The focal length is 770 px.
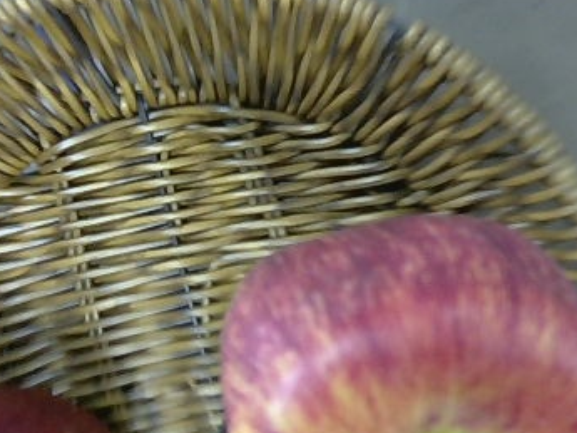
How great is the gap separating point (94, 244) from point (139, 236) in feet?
0.052

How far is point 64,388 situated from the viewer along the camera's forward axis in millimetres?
263

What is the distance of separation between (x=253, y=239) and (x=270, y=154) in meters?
0.029

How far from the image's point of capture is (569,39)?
0.854 ft

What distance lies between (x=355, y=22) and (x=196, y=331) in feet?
0.370

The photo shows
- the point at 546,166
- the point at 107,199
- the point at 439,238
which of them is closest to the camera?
the point at 439,238

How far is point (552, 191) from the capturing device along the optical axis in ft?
0.770

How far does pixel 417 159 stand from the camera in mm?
242

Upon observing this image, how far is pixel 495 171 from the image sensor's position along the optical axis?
237 millimetres

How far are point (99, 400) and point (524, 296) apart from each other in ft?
0.604

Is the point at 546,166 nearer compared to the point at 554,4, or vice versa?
the point at 546,166

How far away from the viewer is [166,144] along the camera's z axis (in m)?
0.252

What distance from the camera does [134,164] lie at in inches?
9.96

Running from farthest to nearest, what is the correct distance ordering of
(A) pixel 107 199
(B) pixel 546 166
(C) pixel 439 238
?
(A) pixel 107 199, (B) pixel 546 166, (C) pixel 439 238

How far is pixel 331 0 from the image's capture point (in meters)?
0.227

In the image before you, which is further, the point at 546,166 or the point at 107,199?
the point at 107,199

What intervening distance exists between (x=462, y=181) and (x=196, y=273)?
9.2cm

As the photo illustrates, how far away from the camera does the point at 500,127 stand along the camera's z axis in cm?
23.3

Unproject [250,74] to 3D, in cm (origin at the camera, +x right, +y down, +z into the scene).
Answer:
(-1.2, -4.5, 24.2)

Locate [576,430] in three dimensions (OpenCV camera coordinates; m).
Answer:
(0.041, 0.031, 0.111)

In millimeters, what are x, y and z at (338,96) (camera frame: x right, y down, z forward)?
(16, -38, 239)
